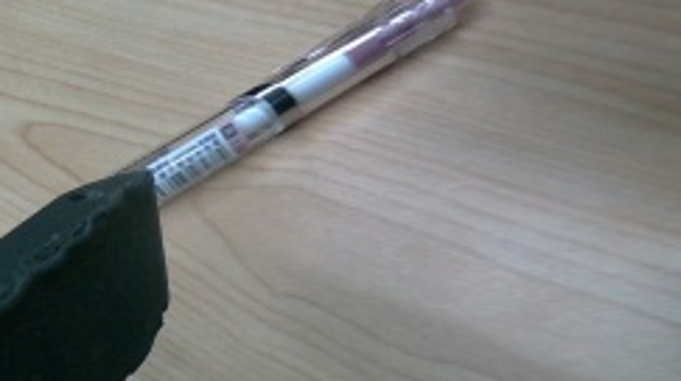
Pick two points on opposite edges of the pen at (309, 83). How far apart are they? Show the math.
True size ~ 1.2 cm
Edge pixels: (297, 63), (325, 108)
Apparent size = sqrt((325 - 297)**2 + (108 - 63)**2) = 53 px
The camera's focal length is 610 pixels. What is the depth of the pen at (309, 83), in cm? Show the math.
Distance = focal length * true size / apparent size = 610 * 1.2 / 53 = 13.8 cm
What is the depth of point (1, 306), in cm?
5.5
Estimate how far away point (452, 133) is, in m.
0.133
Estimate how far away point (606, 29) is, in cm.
14.1
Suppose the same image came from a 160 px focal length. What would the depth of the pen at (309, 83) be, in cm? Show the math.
Distance = focal length * true size / apparent size = 160 * 1.2 / 53 = 3.6 cm
